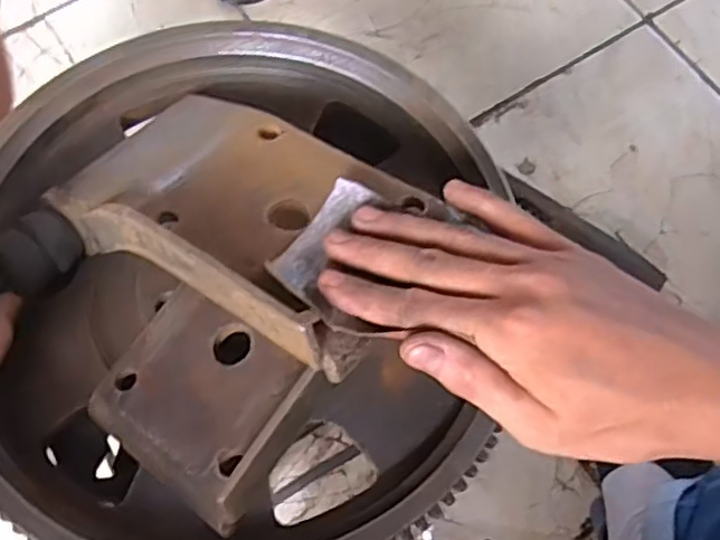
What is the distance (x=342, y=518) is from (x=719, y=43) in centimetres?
77.2

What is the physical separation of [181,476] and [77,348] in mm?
98

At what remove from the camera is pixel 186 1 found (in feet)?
2.754

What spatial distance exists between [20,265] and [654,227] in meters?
0.640

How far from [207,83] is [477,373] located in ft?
0.881

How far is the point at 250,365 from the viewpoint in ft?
1.122

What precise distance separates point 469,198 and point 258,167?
0.358ft

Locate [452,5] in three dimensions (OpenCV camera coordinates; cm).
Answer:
(11.1, -31.9, 85.8)

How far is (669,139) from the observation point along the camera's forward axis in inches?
31.84

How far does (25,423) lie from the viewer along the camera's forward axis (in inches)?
14.32

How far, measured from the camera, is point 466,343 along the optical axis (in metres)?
0.276

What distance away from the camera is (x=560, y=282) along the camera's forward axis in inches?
10.95

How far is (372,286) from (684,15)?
75.7 centimetres

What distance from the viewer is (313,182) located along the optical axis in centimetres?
35.5

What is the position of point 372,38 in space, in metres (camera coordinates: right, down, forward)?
(0.015, -0.275, 0.844)

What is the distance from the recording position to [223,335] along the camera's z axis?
14.13 inches

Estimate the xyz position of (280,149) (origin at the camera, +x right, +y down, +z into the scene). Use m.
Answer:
(-0.042, -0.063, 0.370)

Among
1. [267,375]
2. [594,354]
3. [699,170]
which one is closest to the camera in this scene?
[594,354]

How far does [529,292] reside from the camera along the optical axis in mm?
276

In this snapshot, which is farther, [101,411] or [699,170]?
[699,170]

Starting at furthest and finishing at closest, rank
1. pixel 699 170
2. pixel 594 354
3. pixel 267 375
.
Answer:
pixel 699 170 > pixel 267 375 > pixel 594 354

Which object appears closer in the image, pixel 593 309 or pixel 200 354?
pixel 593 309
